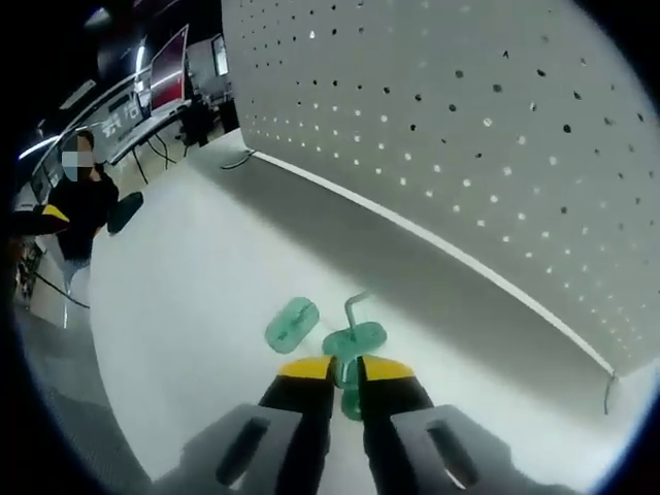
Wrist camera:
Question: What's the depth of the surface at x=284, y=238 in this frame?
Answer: 8.2 inches

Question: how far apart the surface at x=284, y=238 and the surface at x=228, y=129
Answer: 108.3 inches

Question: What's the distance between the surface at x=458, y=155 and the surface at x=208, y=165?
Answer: 15.4 inches

